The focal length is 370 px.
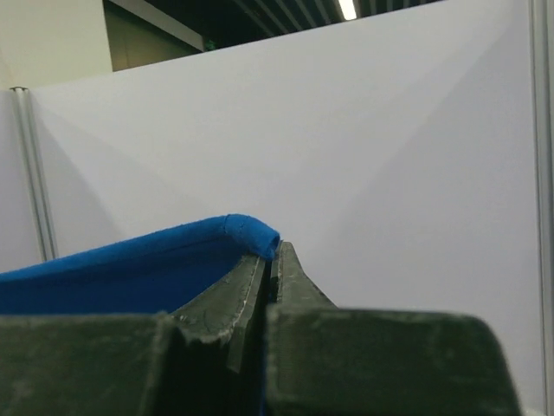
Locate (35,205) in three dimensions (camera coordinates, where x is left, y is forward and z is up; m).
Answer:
(0.667, 1.025, 0.006)

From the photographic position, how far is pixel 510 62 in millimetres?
688

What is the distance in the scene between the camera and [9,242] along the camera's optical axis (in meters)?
0.97

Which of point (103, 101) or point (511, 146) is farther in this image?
point (103, 101)

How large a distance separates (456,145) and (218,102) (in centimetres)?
51.9

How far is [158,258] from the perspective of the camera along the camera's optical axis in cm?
15.3

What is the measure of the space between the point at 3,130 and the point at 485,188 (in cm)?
116.6

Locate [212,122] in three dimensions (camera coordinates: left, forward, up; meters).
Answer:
(0.149, 0.861, 0.197)

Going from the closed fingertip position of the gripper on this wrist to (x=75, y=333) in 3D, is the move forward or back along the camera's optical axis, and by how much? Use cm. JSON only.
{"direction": "back", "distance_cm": 11.5}

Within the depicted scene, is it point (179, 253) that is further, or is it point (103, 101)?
point (103, 101)

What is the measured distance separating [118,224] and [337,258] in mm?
575

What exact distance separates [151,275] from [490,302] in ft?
2.64

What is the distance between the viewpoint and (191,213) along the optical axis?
91.3cm

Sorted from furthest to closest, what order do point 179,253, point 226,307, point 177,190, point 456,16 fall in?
point 177,190 → point 456,16 → point 179,253 → point 226,307

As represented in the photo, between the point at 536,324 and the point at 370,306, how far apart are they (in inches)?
13.20

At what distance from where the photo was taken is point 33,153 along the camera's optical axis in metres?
1.01

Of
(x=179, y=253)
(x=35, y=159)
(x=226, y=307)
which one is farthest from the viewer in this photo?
(x=35, y=159)

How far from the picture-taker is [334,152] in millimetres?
798

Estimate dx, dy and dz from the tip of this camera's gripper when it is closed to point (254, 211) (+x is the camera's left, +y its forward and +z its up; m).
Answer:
(0.049, 0.718, 0.010)

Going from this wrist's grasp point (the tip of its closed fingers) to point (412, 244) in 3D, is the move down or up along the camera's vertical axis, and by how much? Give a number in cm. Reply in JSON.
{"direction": "down", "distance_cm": 6.1}

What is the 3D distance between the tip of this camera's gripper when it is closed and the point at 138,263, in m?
0.06

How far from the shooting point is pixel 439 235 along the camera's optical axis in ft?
2.52

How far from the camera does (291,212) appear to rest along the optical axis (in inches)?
33.24

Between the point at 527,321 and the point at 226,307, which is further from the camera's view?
the point at 527,321

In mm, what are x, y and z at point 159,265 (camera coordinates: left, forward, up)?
(48, 154, -24)

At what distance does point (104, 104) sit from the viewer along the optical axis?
3.048 feet

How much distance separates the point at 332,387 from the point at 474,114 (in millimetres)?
811
